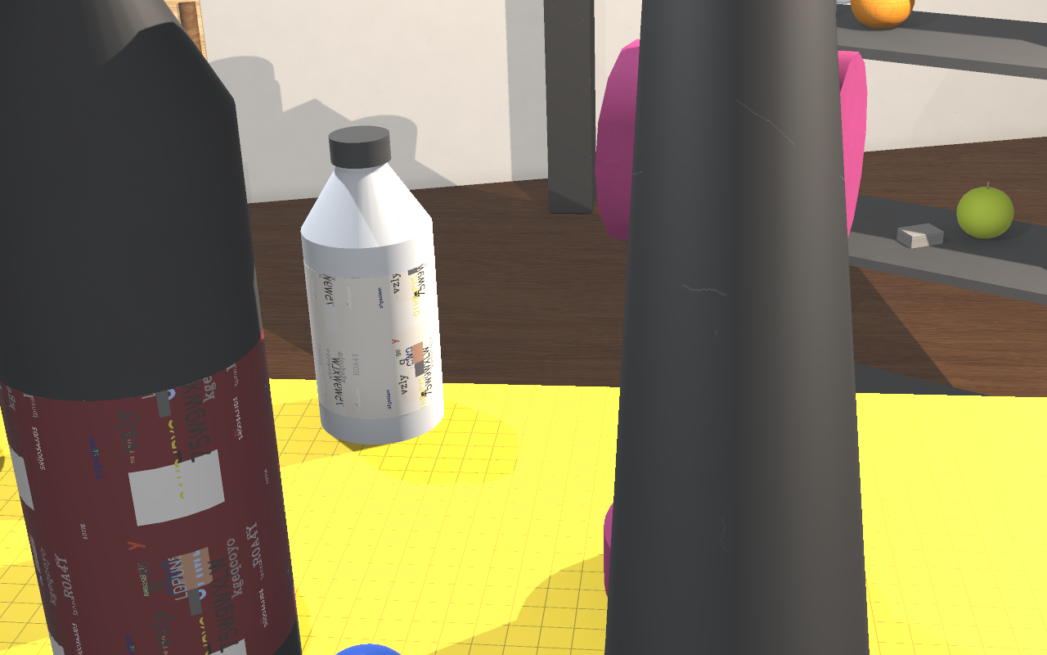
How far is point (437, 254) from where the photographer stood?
3.45 meters

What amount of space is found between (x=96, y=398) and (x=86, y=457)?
0.02 metres

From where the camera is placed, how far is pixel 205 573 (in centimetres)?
45.3

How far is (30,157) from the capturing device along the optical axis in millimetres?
387

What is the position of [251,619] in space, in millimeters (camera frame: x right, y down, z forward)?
(-94, 101, 472)

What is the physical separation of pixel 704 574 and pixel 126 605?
23.8 cm

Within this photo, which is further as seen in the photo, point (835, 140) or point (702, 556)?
point (835, 140)

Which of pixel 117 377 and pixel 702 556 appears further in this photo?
pixel 117 377

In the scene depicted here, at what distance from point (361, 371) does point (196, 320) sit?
0.27 m

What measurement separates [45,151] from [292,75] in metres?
3.45

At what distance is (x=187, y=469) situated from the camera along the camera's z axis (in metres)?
0.44

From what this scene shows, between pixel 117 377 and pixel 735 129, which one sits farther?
pixel 117 377

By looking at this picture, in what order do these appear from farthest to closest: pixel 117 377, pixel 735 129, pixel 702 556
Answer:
pixel 117 377 > pixel 735 129 > pixel 702 556

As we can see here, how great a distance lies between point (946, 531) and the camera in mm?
616

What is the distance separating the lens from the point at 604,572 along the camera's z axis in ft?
1.89

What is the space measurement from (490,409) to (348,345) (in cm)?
9.5

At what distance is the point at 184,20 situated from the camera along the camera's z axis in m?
2.26

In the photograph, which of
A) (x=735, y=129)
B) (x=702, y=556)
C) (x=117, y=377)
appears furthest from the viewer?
(x=117, y=377)

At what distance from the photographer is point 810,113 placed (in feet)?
1.18

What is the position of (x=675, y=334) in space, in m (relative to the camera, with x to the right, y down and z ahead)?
(0.036, 0.002, 0.324)

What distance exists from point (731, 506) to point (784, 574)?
0.02 metres

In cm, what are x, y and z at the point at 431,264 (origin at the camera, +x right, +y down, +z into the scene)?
(-4.7, -3.2, 69.2)

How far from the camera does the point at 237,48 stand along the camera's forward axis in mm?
3683
